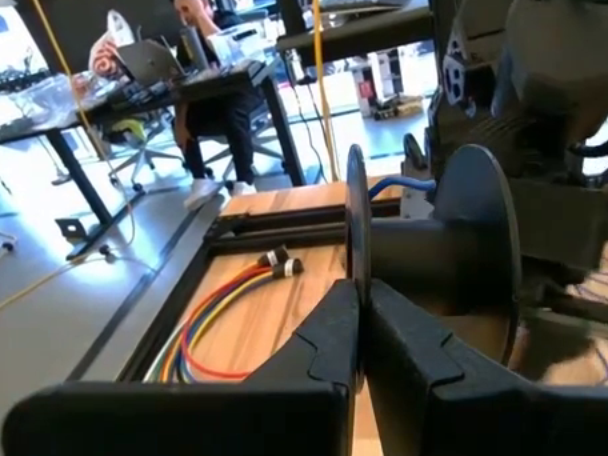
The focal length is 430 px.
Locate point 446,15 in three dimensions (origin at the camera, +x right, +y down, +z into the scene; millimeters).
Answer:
(145, -218, 437)

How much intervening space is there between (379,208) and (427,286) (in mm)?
505

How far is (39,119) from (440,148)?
241.0 cm

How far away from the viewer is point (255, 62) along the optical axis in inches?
78.84

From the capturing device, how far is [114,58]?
2707mm

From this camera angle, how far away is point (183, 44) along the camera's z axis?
215.6 cm

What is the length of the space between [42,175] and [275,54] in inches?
119.61

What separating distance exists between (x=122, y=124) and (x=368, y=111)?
1.912 meters

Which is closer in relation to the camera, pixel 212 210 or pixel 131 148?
pixel 212 210

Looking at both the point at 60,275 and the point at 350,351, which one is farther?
the point at 60,275

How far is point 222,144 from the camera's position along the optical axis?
10.839ft

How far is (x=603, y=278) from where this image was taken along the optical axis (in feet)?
1.424

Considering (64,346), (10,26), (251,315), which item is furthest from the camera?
(10,26)

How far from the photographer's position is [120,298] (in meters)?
2.224

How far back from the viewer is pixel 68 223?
300.0 cm

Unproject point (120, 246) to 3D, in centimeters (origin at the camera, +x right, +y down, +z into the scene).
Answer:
(-115.7, 11.4, 273.2)

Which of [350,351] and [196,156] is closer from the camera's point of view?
[350,351]

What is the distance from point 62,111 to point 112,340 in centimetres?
120.9

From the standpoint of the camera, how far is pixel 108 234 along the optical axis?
9.617ft

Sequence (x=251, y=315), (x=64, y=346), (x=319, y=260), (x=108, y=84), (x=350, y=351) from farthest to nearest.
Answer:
(x=108, y=84) > (x=64, y=346) > (x=319, y=260) > (x=251, y=315) > (x=350, y=351)

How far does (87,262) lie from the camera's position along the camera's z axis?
2651 millimetres

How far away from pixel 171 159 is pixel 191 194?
0.605 m

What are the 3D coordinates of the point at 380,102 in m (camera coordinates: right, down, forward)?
(0.601, -0.987, 3.370)
